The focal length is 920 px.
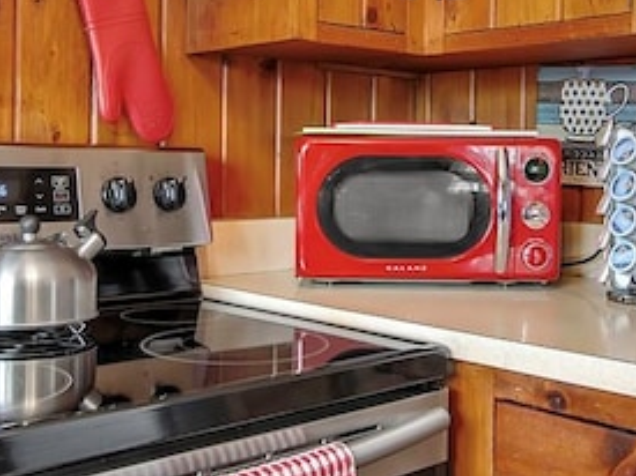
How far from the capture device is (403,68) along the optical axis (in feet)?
6.19

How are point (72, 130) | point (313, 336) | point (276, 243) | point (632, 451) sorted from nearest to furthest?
point (632, 451), point (313, 336), point (72, 130), point (276, 243)

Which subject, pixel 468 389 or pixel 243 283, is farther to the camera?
pixel 243 283

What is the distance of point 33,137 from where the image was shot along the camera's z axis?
1.45m

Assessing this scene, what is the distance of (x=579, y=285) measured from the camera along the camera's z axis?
1.60 meters

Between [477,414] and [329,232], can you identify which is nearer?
[477,414]

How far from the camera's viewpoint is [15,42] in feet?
4.66

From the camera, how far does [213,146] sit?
5.45ft

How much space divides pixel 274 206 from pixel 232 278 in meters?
0.18

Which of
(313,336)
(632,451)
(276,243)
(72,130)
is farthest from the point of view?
(276,243)

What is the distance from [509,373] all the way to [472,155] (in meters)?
0.47

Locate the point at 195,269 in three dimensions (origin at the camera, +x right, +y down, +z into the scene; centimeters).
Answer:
(-21, 5, 157)

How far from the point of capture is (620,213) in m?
1.40

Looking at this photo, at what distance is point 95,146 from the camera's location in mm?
1464

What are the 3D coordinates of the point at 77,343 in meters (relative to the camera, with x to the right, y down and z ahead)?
(-0.30, 0.13, 1.15)

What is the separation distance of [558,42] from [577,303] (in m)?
0.42

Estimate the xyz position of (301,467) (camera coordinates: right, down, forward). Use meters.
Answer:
(-0.02, 0.23, 0.94)

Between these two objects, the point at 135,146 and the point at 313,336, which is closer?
the point at 313,336

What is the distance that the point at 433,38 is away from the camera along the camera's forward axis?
162 cm

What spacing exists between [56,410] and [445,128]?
0.86 metres

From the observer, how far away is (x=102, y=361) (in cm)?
108

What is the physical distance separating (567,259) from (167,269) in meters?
0.75

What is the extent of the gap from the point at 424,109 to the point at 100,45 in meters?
0.76
